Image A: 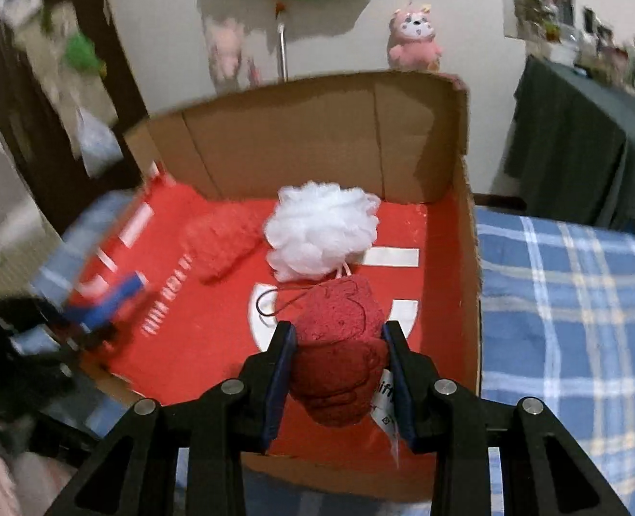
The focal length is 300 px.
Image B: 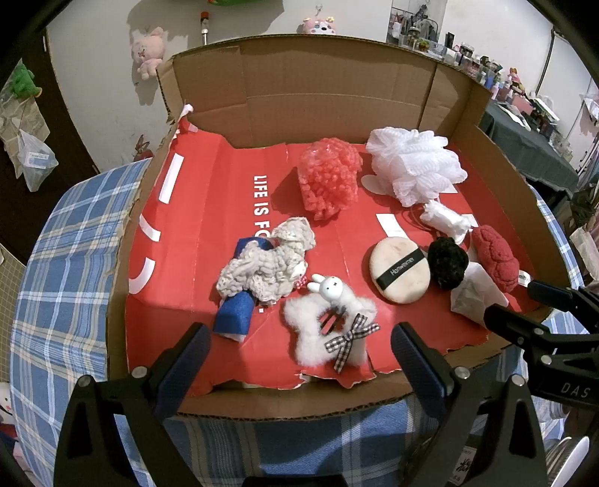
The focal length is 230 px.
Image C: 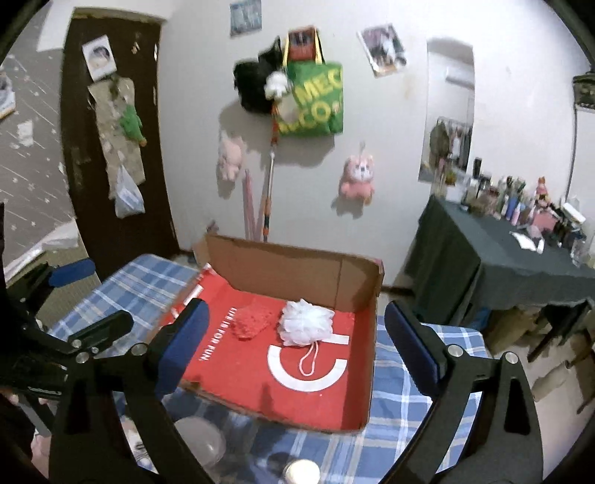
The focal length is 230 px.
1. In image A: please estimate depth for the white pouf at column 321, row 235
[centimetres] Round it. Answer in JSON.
{"answer_cm": 21}
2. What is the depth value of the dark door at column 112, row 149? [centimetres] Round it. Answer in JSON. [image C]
{"answer_cm": 98}
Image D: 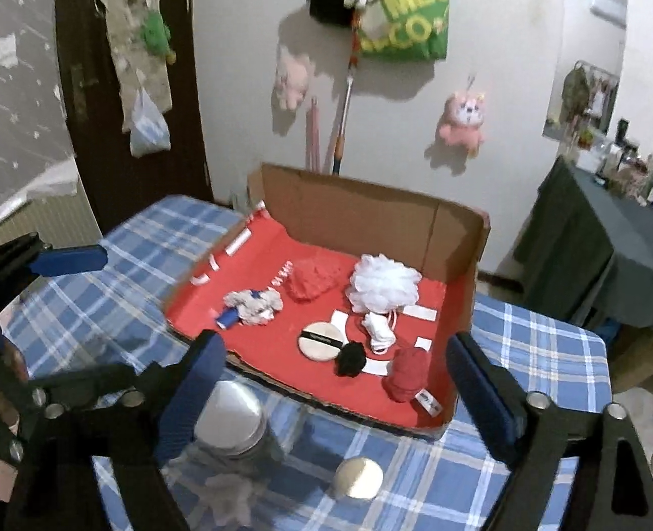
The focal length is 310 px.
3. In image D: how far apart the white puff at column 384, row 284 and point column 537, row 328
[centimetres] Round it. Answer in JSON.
{"answer_cm": 27}
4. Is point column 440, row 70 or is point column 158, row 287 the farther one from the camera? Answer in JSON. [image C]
{"answer": "point column 440, row 70"}
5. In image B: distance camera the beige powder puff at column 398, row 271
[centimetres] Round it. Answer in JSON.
{"answer_cm": 16}
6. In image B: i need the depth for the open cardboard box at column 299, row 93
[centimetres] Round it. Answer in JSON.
{"answer_cm": 20}
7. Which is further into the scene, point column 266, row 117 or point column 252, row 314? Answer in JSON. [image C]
{"answer": "point column 266, row 117"}
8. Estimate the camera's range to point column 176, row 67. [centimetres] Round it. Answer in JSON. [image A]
{"answer_cm": 113}
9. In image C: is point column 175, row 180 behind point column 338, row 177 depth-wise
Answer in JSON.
{"answer": true}
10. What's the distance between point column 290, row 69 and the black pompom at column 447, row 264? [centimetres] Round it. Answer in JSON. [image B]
{"answer_cm": 23}
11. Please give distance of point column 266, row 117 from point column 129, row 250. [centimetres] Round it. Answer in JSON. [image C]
{"answer_cm": 127}
